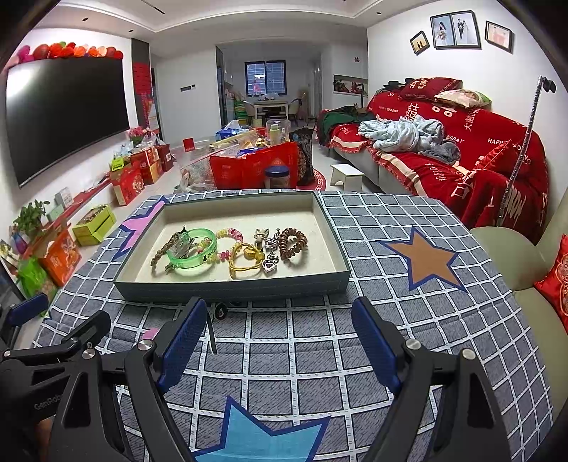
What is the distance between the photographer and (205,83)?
3505mm

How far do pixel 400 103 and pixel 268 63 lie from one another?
4.61 m

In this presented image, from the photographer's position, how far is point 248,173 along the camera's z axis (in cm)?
73.0

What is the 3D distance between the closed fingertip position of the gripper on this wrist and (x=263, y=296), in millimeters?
112

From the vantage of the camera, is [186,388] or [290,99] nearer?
[186,388]

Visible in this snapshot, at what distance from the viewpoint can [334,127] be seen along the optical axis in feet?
7.46

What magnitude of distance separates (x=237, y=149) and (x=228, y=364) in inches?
36.17

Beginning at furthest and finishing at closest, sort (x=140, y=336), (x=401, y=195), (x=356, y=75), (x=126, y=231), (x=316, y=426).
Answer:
(x=356, y=75), (x=401, y=195), (x=126, y=231), (x=140, y=336), (x=316, y=426)

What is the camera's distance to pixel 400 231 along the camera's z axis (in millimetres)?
342

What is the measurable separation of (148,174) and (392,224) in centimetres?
261.1

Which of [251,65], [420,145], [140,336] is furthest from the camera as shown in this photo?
[251,65]

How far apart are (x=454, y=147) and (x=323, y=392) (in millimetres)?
1693

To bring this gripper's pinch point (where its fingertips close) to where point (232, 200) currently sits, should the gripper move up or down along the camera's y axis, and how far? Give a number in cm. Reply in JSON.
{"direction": "up", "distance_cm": 11.3}

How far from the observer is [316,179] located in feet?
3.46

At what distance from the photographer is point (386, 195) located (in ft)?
1.45

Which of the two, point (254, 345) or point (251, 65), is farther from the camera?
point (251, 65)

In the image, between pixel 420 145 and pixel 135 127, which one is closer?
pixel 420 145

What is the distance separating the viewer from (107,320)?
0.403 feet

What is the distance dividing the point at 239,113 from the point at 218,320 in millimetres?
6317

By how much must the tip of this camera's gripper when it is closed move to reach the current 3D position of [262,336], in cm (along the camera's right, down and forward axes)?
(-1.7, 5.7, 7.6)

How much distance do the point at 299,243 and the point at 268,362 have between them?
151mm

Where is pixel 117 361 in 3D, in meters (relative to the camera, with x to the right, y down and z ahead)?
(-0.059, 0.043, 0.055)

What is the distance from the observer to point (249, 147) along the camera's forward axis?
1004 millimetres

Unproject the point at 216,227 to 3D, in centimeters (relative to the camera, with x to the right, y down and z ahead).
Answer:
(-10.6, -2.6, 36.2)

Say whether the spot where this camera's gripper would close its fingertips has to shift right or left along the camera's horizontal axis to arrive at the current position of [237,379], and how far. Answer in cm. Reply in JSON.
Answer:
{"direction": "left", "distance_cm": 3.8}

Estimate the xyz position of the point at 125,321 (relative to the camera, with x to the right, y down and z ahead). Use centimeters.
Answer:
(-18.6, 9.6, 20.7)

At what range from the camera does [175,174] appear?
2453 millimetres
